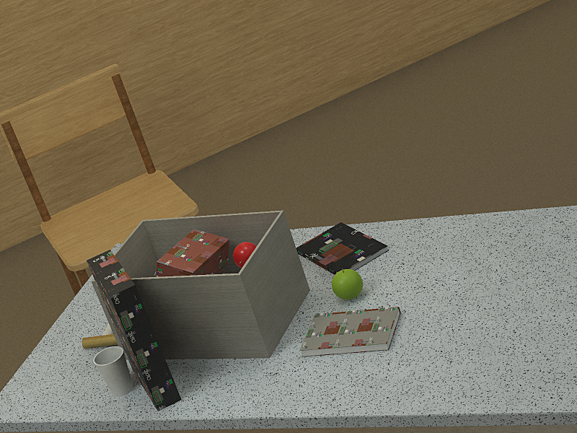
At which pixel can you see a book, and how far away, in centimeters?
(342, 249), 313.6 centimeters

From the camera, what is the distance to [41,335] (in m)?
4.541

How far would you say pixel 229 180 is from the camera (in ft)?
17.084

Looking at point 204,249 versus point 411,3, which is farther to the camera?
point 411,3

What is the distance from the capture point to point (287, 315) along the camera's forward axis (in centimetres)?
292.6

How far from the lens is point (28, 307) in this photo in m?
4.759

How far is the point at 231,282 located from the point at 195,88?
8.821 ft

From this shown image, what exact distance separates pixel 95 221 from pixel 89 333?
99.7 centimetres

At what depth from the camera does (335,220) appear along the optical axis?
4.659 metres

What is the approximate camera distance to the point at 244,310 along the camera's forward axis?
278.9cm

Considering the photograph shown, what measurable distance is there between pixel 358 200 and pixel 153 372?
209.9cm

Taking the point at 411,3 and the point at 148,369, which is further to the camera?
the point at 411,3

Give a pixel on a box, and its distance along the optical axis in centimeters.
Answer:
[195,255], 291.6 centimeters

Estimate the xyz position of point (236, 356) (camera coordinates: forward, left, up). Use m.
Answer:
(2.870, 0.114, -0.308)

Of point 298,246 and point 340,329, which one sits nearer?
point 340,329

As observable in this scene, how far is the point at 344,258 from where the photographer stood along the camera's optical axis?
3.094 metres

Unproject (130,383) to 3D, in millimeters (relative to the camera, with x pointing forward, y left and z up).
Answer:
(2881, 350, -370)

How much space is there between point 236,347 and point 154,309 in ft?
0.661

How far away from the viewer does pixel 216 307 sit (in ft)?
9.228
